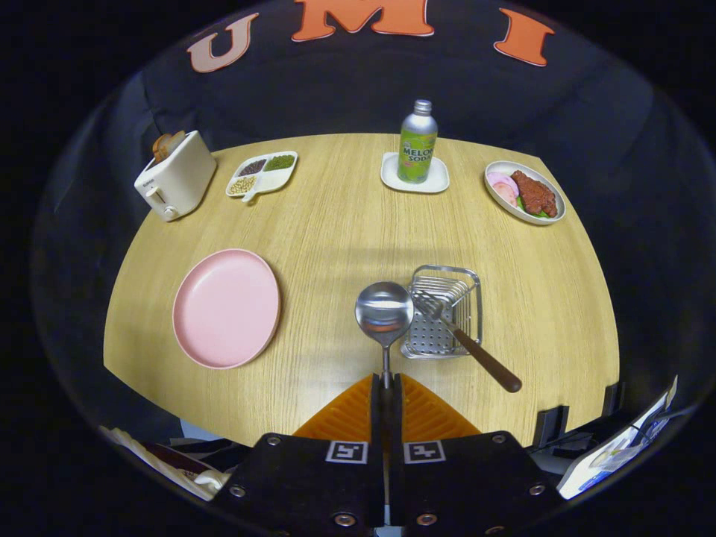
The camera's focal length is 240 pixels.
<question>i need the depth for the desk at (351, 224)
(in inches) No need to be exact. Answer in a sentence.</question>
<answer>The desk at (351, 224) appears at a camera distance of 16 inches.</answer>
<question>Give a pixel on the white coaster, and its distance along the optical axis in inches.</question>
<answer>(438, 179), 17 inches</answer>
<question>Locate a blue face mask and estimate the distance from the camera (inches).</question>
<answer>I don't see any blue face mask in this image.</answer>
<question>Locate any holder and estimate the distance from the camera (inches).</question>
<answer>(443, 309), 12 inches</answer>
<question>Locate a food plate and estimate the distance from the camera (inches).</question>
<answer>(524, 192), 15 inches</answer>
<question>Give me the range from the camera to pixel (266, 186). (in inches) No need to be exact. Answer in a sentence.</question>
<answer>Pixel (266, 186) appears at a camera distance of 18 inches.</answer>
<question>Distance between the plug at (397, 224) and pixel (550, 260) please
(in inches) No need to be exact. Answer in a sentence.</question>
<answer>This photo doesn't show any plug.</answer>
